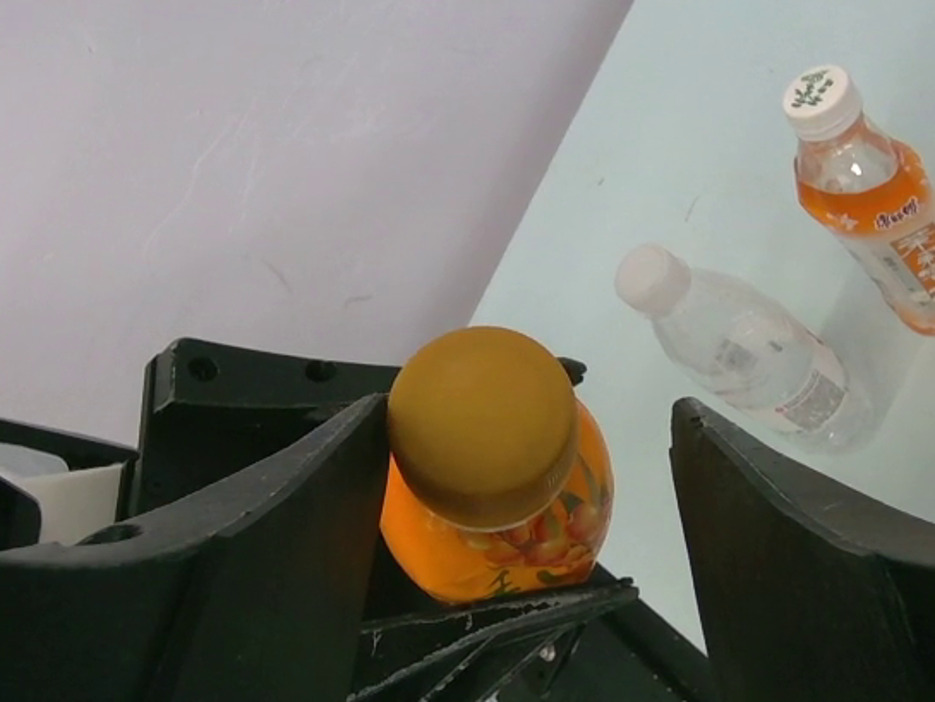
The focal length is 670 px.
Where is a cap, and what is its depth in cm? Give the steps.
Pixel: (822, 102)
Endpoints: (804, 74), (840, 133)
Size in the image = sqrt((840 - 804)**2 + (133 - 74)**2) = 69 px
Actual size ~ 3.1 cm
Depth = focal length * actual size / size in the image = 670 * 3.1 / 69 = 30.1 cm
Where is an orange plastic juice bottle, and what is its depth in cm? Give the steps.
Pixel: (863, 186)
Endpoints: (843, 241), (924, 170)
Size in the image = sqrt((924 - 843)**2 + (241 - 170)**2) = 108 px
Actual size ~ 4.8 cm
Depth = focal length * actual size / size in the image = 670 * 4.8 / 108 = 29.8 cm
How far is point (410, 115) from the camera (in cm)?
75.8
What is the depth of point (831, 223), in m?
0.34
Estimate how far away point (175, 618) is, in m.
0.06
